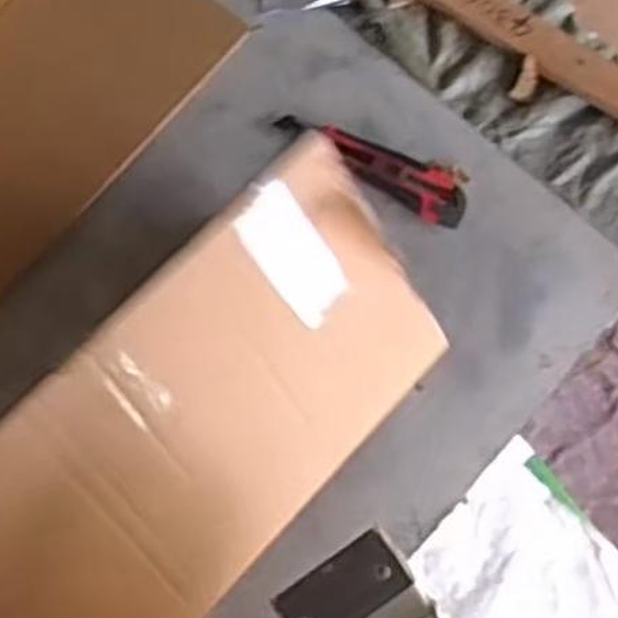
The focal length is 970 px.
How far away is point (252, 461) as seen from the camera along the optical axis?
2.067ft

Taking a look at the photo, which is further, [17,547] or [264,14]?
[264,14]

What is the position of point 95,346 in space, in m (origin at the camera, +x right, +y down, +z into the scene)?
(-0.122, 0.021, 0.544)

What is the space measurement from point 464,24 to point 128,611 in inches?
22.43

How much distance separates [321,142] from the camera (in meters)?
0.614

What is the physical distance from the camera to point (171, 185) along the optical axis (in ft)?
2.566

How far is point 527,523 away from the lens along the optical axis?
1440 millimetres

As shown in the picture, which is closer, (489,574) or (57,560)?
(57,560)

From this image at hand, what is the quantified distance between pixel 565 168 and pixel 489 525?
73.0 cm

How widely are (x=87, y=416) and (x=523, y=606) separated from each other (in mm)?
1017

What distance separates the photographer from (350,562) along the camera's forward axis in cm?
48.3

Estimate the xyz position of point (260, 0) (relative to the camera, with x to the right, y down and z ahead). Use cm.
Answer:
(-4.3, -27.7, 85.1)

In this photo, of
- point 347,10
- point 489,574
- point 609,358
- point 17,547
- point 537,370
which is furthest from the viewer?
point 609,358

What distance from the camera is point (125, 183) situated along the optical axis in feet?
2.555

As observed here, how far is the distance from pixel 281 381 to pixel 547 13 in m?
0.479

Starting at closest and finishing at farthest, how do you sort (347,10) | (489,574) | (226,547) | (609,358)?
(226,547) → (347,10) → (489,574) → (609,358)

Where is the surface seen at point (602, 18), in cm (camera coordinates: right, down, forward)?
(53.5, -53.4, 179.8)

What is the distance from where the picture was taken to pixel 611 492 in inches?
58.64

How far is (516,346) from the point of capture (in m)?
0.785

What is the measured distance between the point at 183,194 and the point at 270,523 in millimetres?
281

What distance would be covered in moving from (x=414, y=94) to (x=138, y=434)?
0.425 m

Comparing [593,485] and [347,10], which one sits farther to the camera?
[593,485]

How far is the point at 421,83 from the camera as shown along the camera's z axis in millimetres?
843
